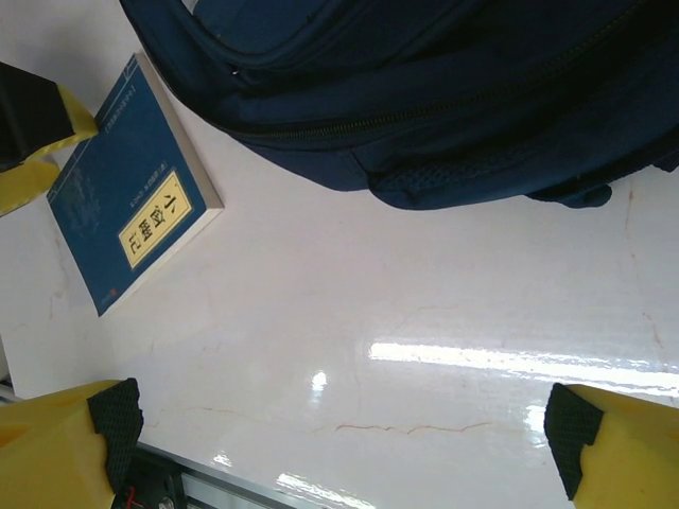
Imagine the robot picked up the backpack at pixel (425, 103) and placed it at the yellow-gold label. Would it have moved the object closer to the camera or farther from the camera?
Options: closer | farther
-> farther
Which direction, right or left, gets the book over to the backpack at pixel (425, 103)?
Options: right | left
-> right
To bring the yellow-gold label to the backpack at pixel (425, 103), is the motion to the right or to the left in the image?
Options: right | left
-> right
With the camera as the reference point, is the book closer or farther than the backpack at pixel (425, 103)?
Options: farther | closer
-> farther
